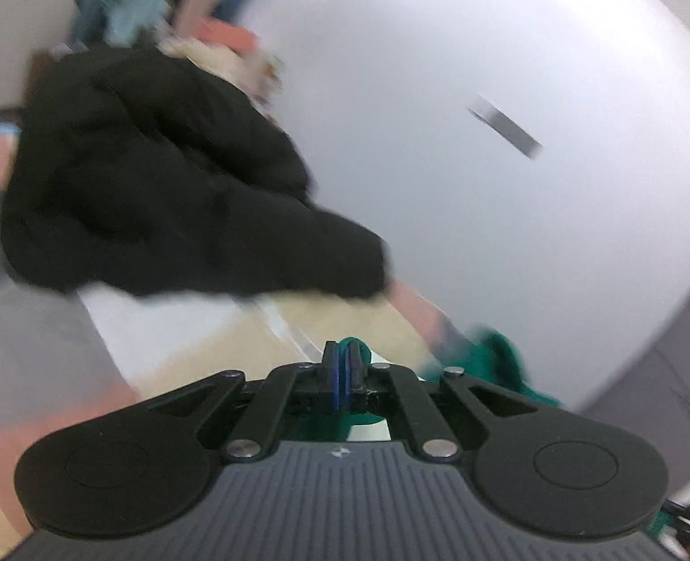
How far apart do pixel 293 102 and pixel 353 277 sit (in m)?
1.430

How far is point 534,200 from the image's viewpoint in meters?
1.367

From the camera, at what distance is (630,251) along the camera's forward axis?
123.4 centimetres

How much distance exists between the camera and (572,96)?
1126 mm

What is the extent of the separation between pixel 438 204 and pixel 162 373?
4.864ft

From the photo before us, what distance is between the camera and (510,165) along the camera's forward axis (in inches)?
53.43

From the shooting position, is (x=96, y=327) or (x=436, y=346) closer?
(x=96, y=327)

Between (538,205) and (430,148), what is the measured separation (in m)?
0.582

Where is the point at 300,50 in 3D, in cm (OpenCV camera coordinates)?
(-23.8, -122.3, 147.8)

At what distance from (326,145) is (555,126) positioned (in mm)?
1142

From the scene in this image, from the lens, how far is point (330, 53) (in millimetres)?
1441

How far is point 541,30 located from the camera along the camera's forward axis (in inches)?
41.48

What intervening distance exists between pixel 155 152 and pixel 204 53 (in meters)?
1.269

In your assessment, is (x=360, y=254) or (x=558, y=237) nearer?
(x=360, y=254)

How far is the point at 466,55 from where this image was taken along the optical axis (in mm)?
1242

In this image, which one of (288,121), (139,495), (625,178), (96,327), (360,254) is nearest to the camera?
(139,495)

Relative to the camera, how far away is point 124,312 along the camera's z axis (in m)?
0.281

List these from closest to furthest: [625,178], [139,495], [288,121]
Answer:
[139,495]
[625,178]
[288,121]

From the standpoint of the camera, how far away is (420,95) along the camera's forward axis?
4.549ft

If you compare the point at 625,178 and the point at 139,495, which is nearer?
the point at 139,495

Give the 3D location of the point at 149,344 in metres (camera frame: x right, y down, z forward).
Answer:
(-0.187, 0.061, 0.278)

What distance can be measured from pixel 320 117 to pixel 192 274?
4.898 ft

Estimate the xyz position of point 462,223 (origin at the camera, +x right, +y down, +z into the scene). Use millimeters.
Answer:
(559, -274, 1528)
